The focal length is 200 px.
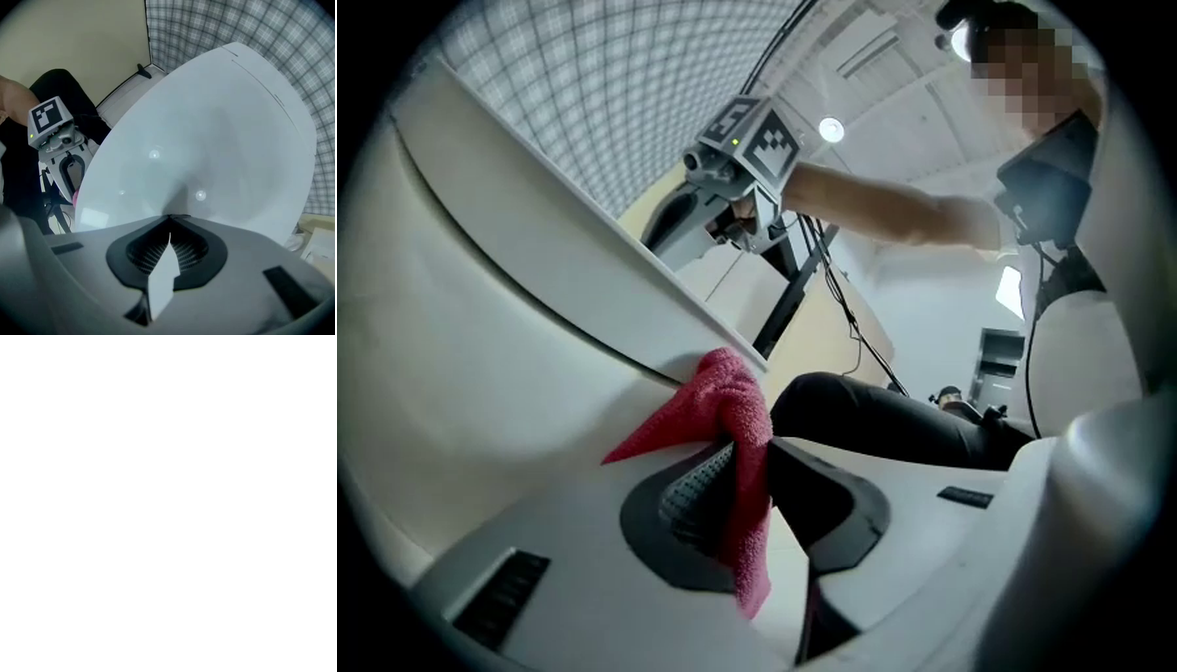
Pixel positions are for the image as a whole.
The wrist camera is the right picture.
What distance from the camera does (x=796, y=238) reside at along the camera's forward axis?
8.881 ft

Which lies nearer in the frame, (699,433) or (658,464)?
(658,464)

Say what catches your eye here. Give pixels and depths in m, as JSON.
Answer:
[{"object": "pink cloth", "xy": [728, 394], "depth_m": 0.106}]

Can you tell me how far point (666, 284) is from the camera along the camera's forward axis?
8.8cm

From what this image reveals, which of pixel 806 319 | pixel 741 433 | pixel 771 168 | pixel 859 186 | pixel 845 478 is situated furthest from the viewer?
pixel 806 319

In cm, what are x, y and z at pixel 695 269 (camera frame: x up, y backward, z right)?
(64.5, -192.3, -65.9)

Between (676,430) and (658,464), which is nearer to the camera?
(658,464)

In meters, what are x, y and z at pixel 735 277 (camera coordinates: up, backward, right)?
(0.617, -2.161, -0.264)

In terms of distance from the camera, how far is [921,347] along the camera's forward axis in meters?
2.590

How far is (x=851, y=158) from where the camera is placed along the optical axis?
295.6cm

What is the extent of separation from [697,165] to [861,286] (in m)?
4.862

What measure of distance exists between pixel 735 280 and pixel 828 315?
42.46 inches

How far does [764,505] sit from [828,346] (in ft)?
6.117

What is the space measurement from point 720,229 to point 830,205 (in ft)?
0.411

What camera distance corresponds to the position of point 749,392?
4.25 inches

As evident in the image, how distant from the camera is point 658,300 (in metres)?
0.087

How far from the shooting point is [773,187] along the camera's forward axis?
150 mm

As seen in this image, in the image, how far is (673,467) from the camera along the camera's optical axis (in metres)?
0.068
